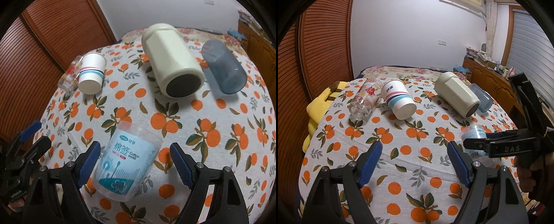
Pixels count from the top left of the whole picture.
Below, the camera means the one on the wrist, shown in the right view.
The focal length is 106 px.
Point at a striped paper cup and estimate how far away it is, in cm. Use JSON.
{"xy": [399, 101], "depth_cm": 22.0}
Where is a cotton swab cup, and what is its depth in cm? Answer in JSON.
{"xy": [473, 135], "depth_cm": 16.5}
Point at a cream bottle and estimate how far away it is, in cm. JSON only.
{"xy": [456, 96], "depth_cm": 26.5}
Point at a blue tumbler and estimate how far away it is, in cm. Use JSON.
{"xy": [482, 99], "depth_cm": 29.8}
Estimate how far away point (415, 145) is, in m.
0.200
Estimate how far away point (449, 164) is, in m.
0.175
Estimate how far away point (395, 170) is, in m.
0.157
